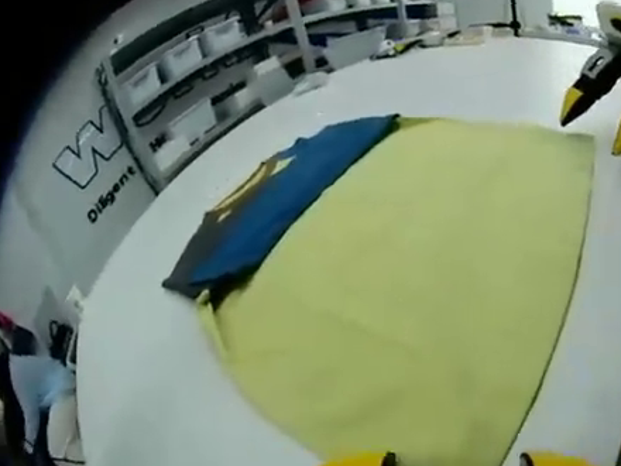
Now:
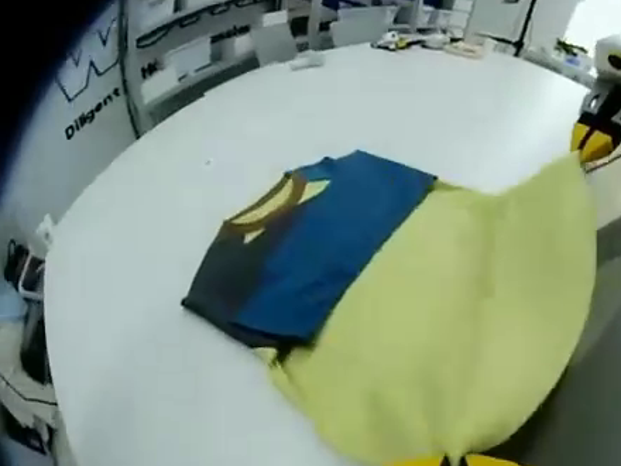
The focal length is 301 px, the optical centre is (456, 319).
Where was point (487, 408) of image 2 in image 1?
moved
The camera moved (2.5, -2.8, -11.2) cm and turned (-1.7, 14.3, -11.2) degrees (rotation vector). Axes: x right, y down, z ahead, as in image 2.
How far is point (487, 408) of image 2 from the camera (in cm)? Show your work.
Match in image 1: it moved, so can't triangulate
Estimated depth ≈ 12.9 cm
